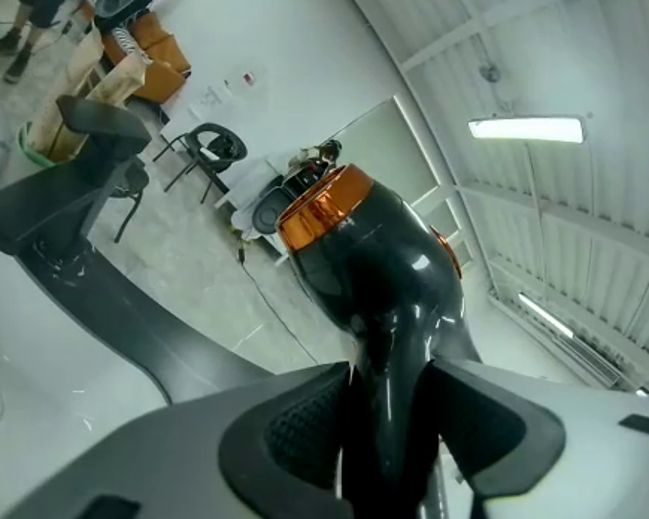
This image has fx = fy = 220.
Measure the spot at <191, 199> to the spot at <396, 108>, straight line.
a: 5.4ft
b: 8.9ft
b
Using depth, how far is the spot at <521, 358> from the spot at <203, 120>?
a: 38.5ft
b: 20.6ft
b
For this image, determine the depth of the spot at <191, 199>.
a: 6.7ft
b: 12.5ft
a
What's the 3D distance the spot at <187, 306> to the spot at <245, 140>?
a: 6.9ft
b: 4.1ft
a
